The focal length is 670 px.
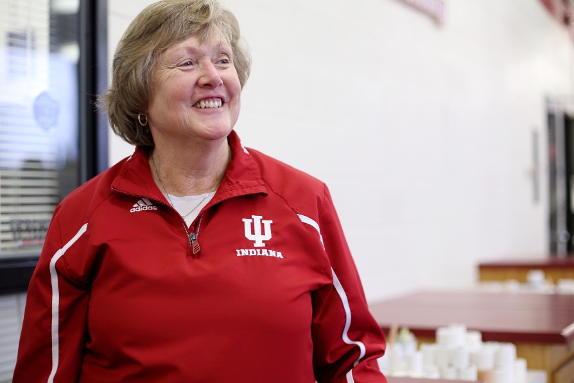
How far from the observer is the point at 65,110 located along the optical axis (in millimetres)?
2038

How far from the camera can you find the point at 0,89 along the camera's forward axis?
73.9 inches

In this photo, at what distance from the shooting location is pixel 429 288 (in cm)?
416

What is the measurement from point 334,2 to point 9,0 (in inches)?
70.7

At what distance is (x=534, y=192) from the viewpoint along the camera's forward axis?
6.74 m

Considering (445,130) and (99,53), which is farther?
(445,130)

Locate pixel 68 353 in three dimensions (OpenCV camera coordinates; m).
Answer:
(-0.44, 0.32, 1.34)

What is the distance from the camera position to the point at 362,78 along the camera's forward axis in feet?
11.6

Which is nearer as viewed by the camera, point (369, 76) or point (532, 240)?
point (369, 76)

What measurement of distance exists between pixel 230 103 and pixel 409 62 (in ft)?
9.18

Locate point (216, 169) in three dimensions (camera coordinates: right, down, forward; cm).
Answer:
(-15, -5, 147)

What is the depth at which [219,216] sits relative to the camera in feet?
4.46

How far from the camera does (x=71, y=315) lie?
1347 mm

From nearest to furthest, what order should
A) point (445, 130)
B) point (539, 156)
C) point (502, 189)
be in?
1. point (445, 130)
2. point (502, 189)
3. point (539, 156)

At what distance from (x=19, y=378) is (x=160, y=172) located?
0.51 meters

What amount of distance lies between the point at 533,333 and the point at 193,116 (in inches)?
65.8

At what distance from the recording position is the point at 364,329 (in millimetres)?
1451

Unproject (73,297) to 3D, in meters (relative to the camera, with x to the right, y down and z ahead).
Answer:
(-0.43, 0.21, 1.34)

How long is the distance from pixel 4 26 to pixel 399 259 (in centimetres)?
260

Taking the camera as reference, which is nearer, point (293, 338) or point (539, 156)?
point (293, 338)

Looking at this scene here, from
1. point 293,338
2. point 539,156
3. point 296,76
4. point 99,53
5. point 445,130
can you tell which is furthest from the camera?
point 539,156

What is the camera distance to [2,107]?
6.19 feet

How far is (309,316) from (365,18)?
8.31 ft
